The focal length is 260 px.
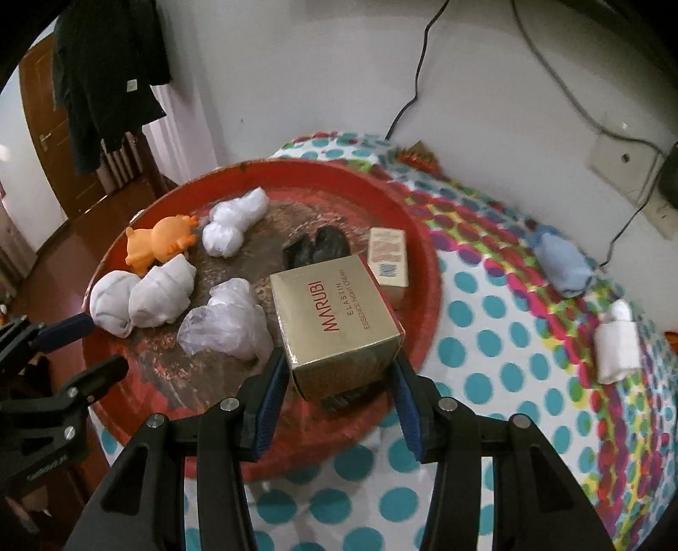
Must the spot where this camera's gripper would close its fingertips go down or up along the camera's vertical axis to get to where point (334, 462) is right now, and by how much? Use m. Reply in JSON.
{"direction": "down", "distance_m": 0.069}

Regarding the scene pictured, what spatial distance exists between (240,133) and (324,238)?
2.075 ft

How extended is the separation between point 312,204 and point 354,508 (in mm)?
286

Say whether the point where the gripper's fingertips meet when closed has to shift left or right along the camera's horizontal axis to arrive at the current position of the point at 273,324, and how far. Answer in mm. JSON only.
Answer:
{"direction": "left", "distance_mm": 51}

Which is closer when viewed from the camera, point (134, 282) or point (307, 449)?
point (307, 449)

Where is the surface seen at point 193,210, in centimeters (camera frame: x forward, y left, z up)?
(28.8, 18.6, 10.0)

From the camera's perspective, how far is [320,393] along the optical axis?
110 millimetres

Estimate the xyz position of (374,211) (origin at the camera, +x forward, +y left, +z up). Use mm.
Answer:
(259, -37, 79)

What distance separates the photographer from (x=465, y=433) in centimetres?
6.1

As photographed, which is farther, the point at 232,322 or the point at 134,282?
the point at 134,282

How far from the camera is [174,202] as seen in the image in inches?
10.46

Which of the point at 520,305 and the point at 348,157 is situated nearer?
the point at 520,305

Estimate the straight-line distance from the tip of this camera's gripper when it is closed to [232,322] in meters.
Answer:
0.069

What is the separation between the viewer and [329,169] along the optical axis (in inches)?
10.74

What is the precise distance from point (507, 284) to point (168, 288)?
0.981 feet

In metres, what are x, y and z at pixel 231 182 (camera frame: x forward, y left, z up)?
(0.292, 0.136, 0.134)

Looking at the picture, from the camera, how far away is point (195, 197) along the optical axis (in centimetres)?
28.2

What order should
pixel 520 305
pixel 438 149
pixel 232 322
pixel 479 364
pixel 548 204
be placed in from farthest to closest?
pixel 438 149, pixel 548 204, pixel 520 305, pixel 479 364, pixel 232 322

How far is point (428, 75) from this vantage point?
0.820ft

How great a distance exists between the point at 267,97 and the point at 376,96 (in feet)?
0.944

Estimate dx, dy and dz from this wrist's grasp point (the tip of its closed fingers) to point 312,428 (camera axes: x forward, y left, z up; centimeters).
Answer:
(1.5, 1.7, -5.0)

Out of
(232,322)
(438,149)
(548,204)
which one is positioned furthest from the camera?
(438,149)

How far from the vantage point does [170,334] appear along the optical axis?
0.607 feet

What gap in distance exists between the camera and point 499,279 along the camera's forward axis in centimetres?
21.8

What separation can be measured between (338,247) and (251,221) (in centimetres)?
10.3

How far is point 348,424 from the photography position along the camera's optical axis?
116 millimetres

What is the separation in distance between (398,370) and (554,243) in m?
0.249
